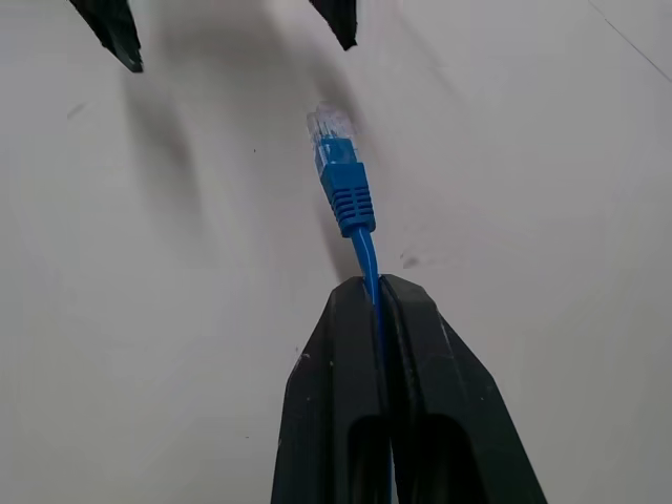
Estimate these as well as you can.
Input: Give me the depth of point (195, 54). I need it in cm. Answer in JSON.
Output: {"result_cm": 20.2}
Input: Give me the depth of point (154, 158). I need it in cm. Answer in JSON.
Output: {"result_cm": 16.9}
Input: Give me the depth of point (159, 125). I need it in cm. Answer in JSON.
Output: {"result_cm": 17.7}
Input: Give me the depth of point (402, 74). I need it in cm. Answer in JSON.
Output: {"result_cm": 22.2}
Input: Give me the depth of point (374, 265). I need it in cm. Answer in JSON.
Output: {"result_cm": 10.4}
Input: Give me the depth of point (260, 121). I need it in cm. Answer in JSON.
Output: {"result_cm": 18.6}
